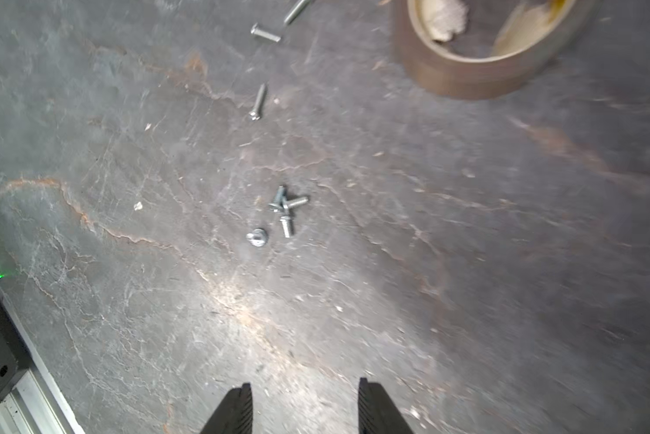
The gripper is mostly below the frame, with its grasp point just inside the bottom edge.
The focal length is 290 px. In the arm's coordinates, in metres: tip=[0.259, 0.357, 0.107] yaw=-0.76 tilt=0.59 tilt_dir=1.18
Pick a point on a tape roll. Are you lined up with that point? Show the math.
Tape roll: at (448, 73)
Going straight down, the gripper lands at: (340, 340)
Error right in the image ≈ 0.062 m
Error up in the image ≈ 0.143 m
Image right, in the arm's axes = (cos(yaw), sin(yaw)) = (cos(-0.76), sin(-0.76)) = (0.725, -0.689)
Image up, in the arm's axes = (-sin(yaw), cos(yaw)) = (0.689, 0.725)
Move = error right × image right + error up × image up = 0.062 × (0.725, -0.689) + 0.143 × (0.689, 0.725) = (0.143, 0.061) m
New position = tip + move = (0.259, 0.357) + (0.143, 0.061) = (0.402, 0.418) m
Distance to move = √(0.143² + 0.061²) = 0.155 m
Lined up (within 0.02 m)? 0.155 ≥ 0.02, so no
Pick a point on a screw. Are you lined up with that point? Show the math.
Screw: at (257, 30)
Going straight down, the gripper lands at: (340, 340)
Error right in the image ≈ -0.059 m
Error up in the image ≈ 0.198 m
Image right, in the arm's axes = (cos(yaw), sin(yaw)) = (cos(-0.76), sin(-0.76)) = (0.725, -0.689)
Image up, in the arm's axes = (-sin(yaw), cos(yaw)) = (0.689, 0.725)
Move = error right × image right + error up × image up = -0.059 × (0.725, -0.689) + 0.198 × (0.689, 0.725) = (0.094, 0.184) m
New position = tip + move = (0.259, 0.357) + (0.094, 0.184) = (0.353, 0.541) m
Distance to move = √(0.094² + 0.184²) = 0.207 m
Lined up (within 0.02 m)? 0.207 ≥ 0.02, so no
